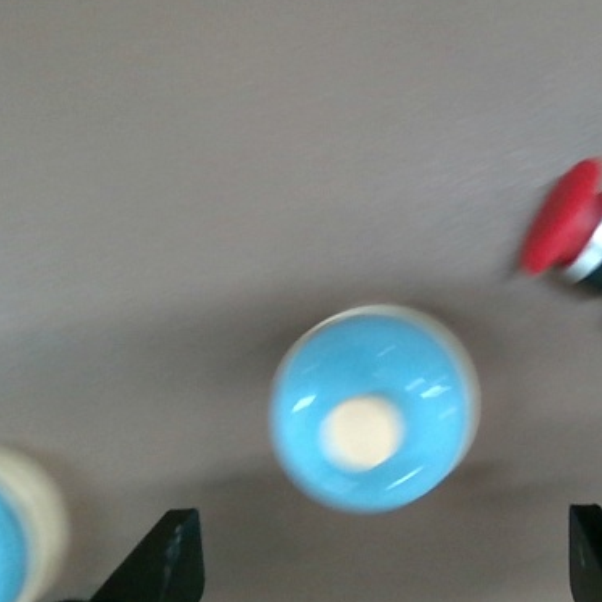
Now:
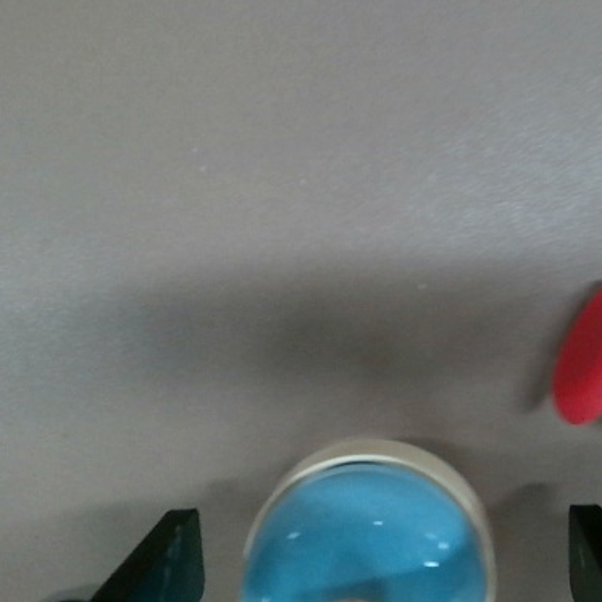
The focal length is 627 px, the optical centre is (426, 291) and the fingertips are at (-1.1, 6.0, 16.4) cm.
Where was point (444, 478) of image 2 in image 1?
[438, 330]
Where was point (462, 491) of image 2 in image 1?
[452, 341]
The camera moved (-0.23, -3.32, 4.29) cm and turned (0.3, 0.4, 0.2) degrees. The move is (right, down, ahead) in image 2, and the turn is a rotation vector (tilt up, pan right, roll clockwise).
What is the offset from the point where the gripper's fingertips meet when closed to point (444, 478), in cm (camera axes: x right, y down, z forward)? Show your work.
Same point in image 1: (438, 330)
Lens distortion: small
With the camera's turn undone = (438, 330) rotated by (-0.3, -0.4, -0.2) degrees = (434, 333)
Disparity in y = 333 - 478 = -145 px
Pixels from centre = 333 - 291 = 42 px
Depth = (focal length * move down - pixels from centre * move ahead) / disparity = (627 * (-3.32) - 42 * 4.29) / (-145) = (-2081.64 - 180.18) / (-145) = -2261.82 / (-145) = 15.6 cm
Right of the camera = (x - centre x) * depth / focal length = (444 - 426) * 15.6 / 627 = 0.4 cm
Down from the camera = (y - centre y) * depth / focal length = (478 - 291) * 15.6 / 627 = 4.7 cm
Offset = (right, down, depth) - fingertips = (0.4, 4.7, 15.6) - (-1.1, 6.0, 16.4) = (1.5, -1.3, -0.8) cm
Between the fingers? maybe
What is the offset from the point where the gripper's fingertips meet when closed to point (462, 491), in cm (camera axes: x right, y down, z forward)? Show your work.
Same point in image 1: (452, 341)
Lens distortion: small
With the camera's turn undone = (452, 341) rotated by (-0.3, -0.4, -0.2) degrees = (448, 344)
Disparity in y = 344 - 491 = -147 px
Pixels from centre = 344 - 291 = 53 px
Depth = (focal length * move down - pixels from centre * move ahead) / disparity = (627 * (-3.32) - 53 * 4.29) / (-147) = (-2081.64 - 227.37) / (-147) = -2309.01 / (-147) = 15.7 cm
Right of the camera = (x - centre x) * depth / focal length = (462 - 426) * 15.7 / 627 = 0.9 cm
Down from the camera = (y - centre y) * depth / focal length = (491 - 291) * 15.7 / 627 = 5.0 cm
Offset = (right, down, depth) - fingertips = (0.9, 5.0, 15.7) - (-1.1, 6.0, 16.4) = (2.0, -1.0, -0.7) cm
Between the fingers? yes
